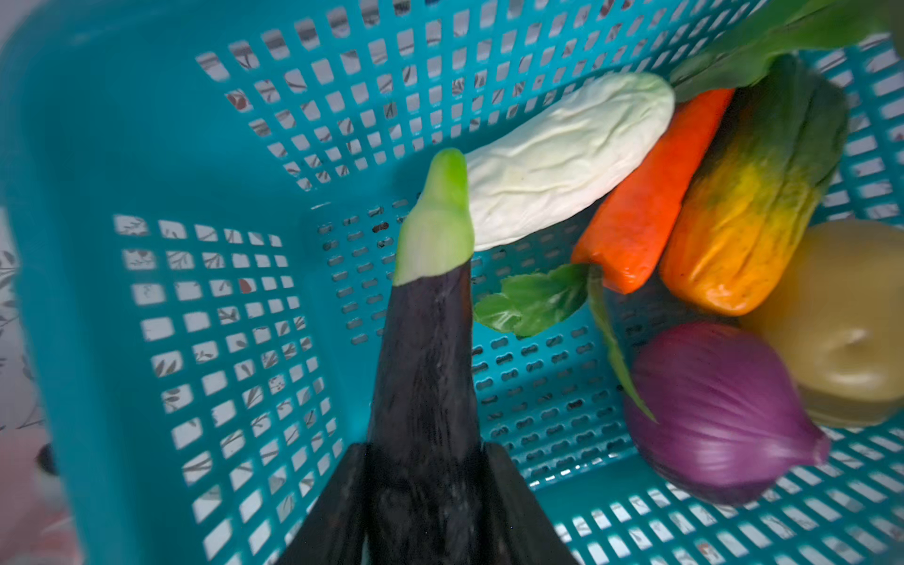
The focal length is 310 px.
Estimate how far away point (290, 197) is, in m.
0.17
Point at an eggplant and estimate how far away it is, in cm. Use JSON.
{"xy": [428, 491], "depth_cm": 7.3}
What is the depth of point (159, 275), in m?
0.10
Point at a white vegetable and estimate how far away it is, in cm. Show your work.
Pixel: (544, 171)
Edge pixels: (540, 114), (593, 202)
Size in the image = sqrt((593 - 540)^2 + (202 - 114)^2) = 103 px
Physical size: about 4.6 cm
Distance = focal length * physical size / size in the image = 310 * 4.6 / 103 = 13.8 cm
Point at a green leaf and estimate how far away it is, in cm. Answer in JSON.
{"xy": [594, 281], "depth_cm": 15.0}
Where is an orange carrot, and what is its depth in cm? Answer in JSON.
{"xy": [623, 240], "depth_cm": 15.1}
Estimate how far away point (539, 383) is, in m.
0.19
